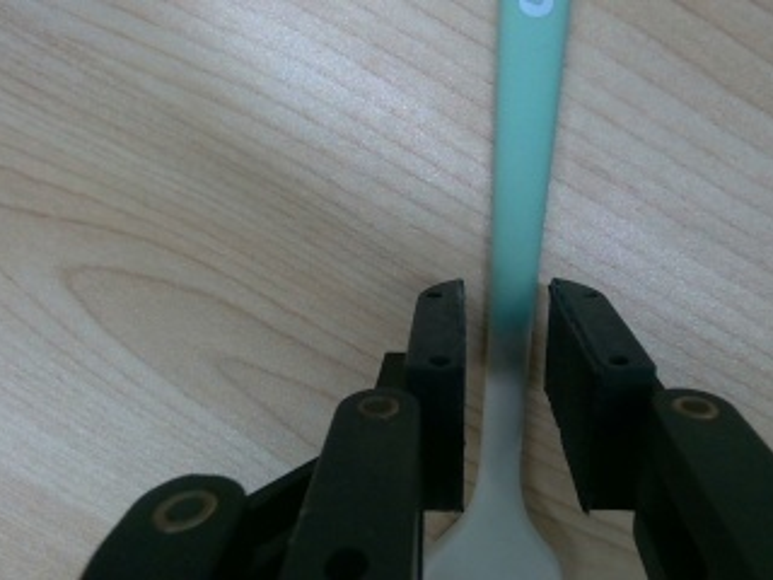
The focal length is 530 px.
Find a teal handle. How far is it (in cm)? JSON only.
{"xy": [532, 112], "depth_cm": 11.0}
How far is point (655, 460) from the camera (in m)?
0.068
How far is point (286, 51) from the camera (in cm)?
11.4
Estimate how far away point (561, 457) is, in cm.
11.3
